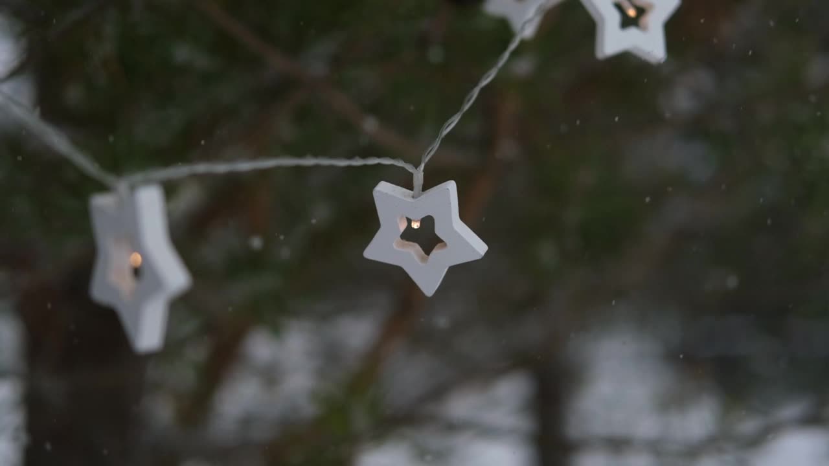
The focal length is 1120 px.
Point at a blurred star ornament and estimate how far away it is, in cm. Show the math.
Position in the image: (136, 263)
Edges: (124, 190), (149, 351)
Apparent size = sqrt((149 - 124)^2 + (351 - 190)^2) = 163 px
True size: about 4.6 cm
Distance = focal length * true size / apparent size = 1120 * 4.6 / 163 = 31.6 cm
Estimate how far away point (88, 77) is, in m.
0.405
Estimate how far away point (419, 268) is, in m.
0.292
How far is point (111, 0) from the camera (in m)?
0.382
